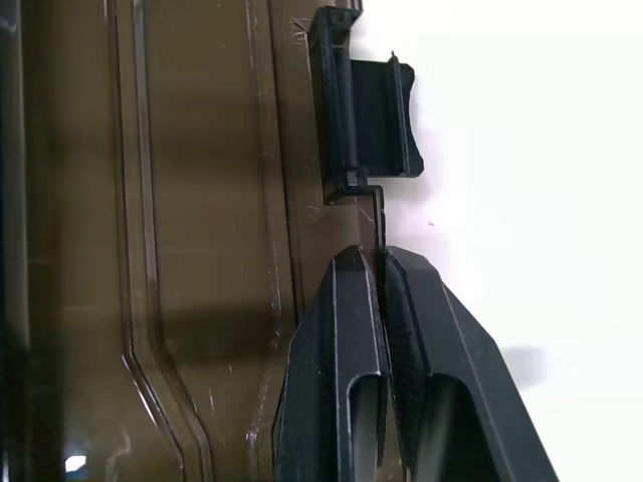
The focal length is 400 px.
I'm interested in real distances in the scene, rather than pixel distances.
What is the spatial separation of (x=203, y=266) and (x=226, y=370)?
2.6cm

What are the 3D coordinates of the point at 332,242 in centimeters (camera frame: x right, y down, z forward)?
(0.4, 0.0, 10.9)

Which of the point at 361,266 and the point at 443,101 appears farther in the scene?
the point at 443,101

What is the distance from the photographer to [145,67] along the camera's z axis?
101 mm

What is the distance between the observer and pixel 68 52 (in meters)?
0.096

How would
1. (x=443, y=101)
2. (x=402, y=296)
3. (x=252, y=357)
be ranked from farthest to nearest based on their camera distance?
1. (x=443, y=101)
2. (x=252, y=357)
3. (x=402, y=296)

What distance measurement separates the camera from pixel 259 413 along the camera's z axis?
0.097m

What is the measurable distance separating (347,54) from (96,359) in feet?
0.320

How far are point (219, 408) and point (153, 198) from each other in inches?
2.08

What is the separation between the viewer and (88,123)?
0.310 ft

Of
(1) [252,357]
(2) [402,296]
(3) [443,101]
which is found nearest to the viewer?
(2) [402,296]

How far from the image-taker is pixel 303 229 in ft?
0.352

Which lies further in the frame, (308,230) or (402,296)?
(308,230)

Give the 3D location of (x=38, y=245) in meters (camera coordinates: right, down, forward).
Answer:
(-0.062, 0.001, 0.087)

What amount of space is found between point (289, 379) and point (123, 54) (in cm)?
9.1

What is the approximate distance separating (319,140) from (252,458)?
0.273ft

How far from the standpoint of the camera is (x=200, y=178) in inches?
3.95

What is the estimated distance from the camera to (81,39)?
0.098 m

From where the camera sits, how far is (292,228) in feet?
0.349

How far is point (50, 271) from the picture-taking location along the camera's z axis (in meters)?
0.087

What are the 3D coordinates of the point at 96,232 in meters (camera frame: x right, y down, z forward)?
(-0.051, -0.002, 0.092)

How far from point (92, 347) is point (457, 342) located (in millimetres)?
77
